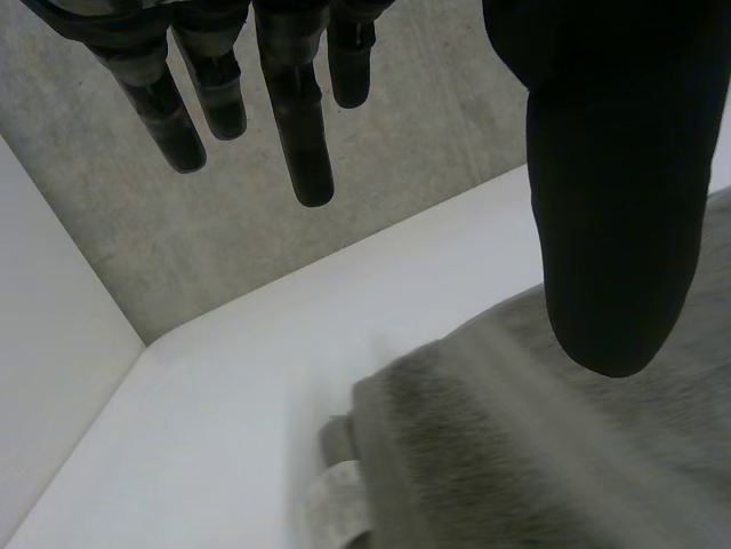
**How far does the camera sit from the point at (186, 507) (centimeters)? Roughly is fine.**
It's 29cm away.

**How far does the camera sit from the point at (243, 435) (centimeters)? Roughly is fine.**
It's 34cm away.

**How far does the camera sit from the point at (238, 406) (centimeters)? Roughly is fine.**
It's 39cm away.

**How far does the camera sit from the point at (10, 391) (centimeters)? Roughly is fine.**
It's 41cm away.

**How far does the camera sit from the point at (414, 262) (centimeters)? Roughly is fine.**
It's 51cm away.

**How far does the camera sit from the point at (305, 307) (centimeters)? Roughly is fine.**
It's 53cm away.

